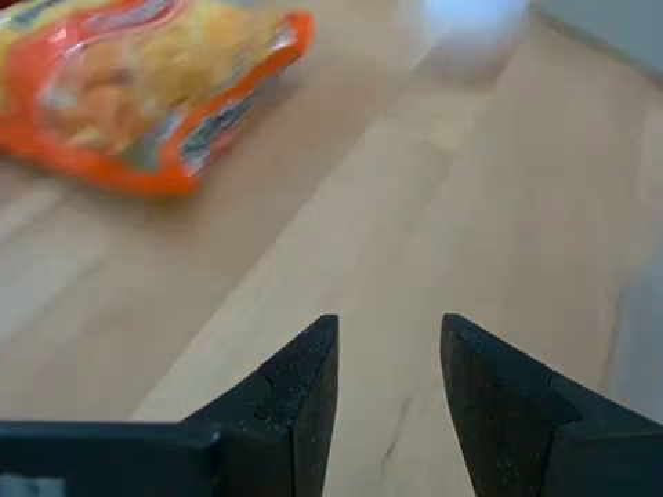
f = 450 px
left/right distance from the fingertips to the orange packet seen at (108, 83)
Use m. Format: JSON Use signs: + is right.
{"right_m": -0.096}
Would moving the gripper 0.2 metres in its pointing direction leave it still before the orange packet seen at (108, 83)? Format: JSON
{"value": false}
